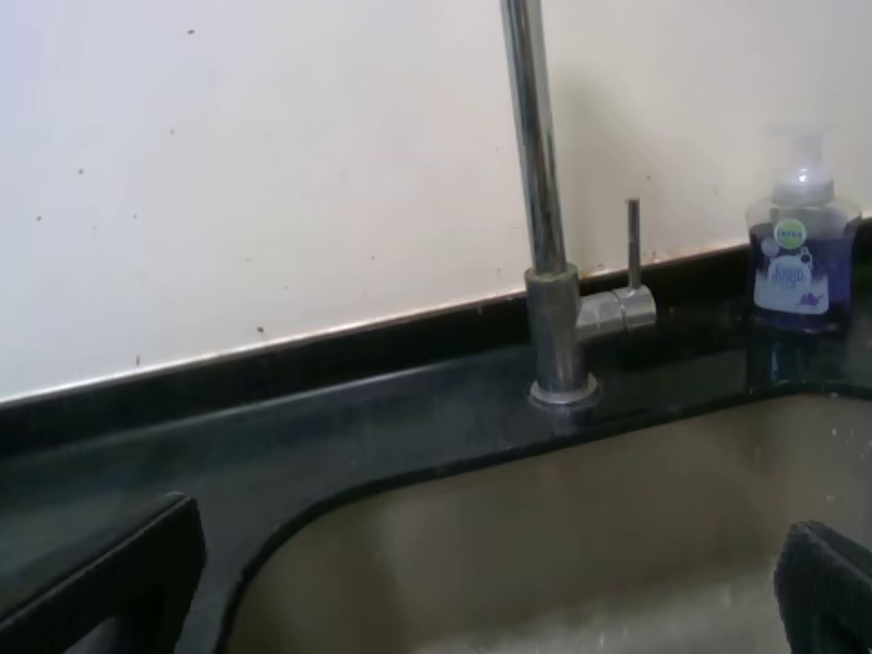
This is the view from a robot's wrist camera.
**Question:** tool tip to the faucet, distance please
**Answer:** The gap between the jaw tips and the faucet is about 33.4 cm.

